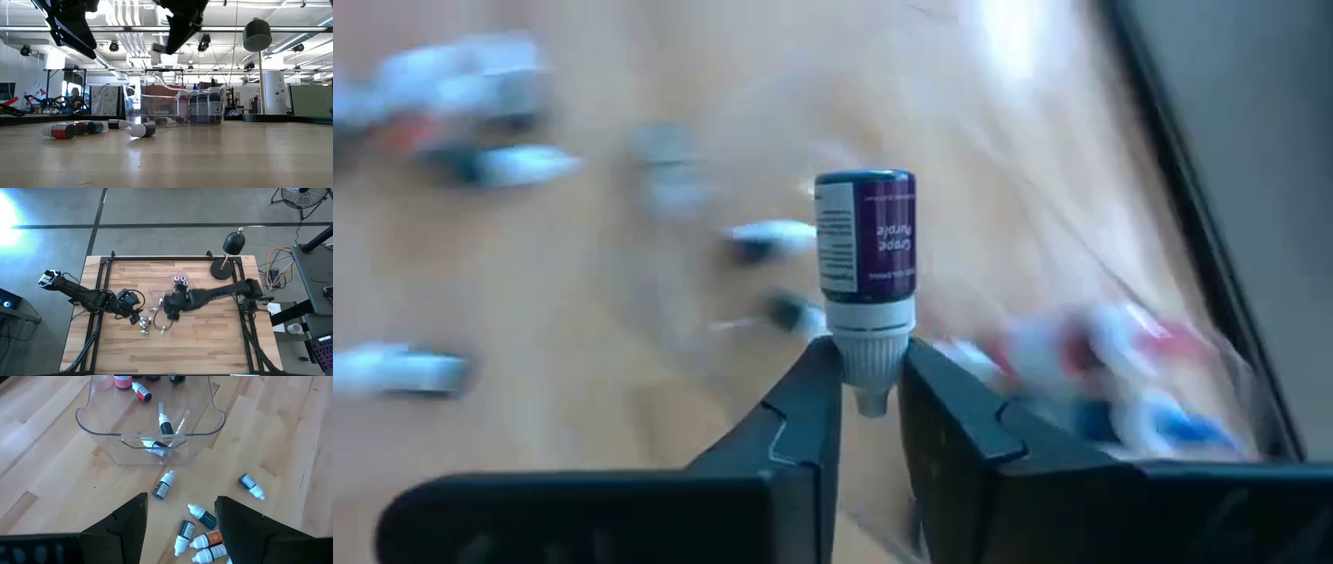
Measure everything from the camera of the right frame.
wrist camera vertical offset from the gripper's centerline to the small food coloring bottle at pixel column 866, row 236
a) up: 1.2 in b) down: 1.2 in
a) up: 1.2 in
